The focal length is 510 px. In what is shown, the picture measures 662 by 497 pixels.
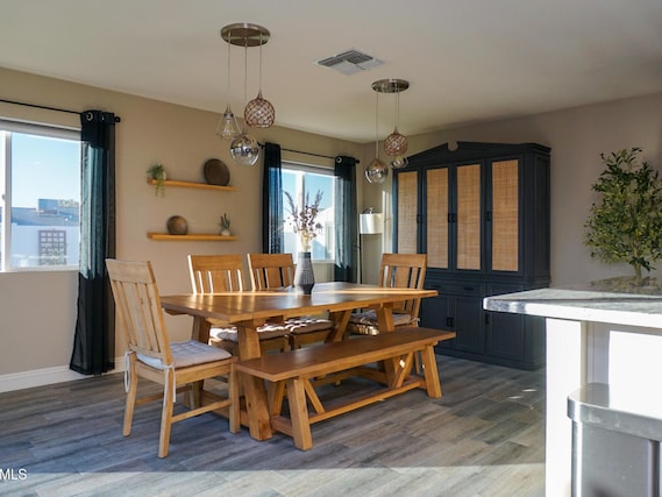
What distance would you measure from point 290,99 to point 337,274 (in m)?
2.41

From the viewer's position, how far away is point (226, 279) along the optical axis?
4073 millimetres

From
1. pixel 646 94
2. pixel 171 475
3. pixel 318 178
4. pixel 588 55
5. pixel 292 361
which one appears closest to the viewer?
pixel 171 475

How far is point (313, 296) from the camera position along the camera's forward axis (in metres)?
3.55

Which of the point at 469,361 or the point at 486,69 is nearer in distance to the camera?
the point at 486,69

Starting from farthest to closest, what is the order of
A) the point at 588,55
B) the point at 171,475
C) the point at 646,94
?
the point at 646,94, the point at 588,55, the point at 171,475

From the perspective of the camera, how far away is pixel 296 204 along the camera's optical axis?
6103 millimetres

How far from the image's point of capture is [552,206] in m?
5.15

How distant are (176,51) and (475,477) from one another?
321 centimetres

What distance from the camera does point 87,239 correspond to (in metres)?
4.16

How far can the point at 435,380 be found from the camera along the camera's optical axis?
12.5ft

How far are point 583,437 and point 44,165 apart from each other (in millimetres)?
4230

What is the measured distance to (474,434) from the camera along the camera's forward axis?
10.1 feet

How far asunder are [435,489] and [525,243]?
2.94 m

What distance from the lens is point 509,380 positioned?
436cm

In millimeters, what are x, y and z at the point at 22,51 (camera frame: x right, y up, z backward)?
(-2157, 1375, -3509)

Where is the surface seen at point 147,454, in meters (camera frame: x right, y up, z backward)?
(-0.99, -1.11, -2.73)

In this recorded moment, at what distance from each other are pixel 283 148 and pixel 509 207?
99.5 inches

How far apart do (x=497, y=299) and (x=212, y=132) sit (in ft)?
13.5

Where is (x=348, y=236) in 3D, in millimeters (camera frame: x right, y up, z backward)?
(217, 146, -6432)

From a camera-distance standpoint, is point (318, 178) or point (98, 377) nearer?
point (98, 377)

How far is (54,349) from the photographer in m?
4.11
